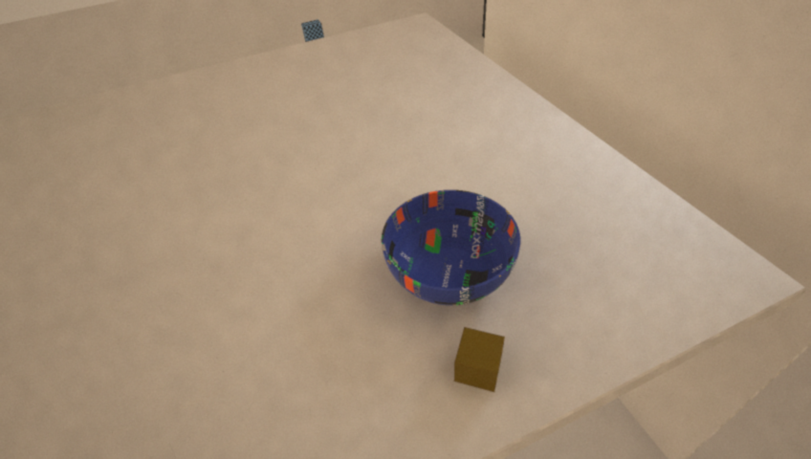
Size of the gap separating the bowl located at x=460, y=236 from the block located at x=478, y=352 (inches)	1 inch
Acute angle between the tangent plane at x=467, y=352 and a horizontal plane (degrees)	0 degrees
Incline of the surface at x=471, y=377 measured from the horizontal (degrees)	90 degrees
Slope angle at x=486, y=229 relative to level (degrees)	60 degrees
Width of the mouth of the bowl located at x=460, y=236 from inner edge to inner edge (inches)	6 inches
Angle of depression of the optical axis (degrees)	45 degrees
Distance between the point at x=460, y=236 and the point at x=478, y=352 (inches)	7 inches
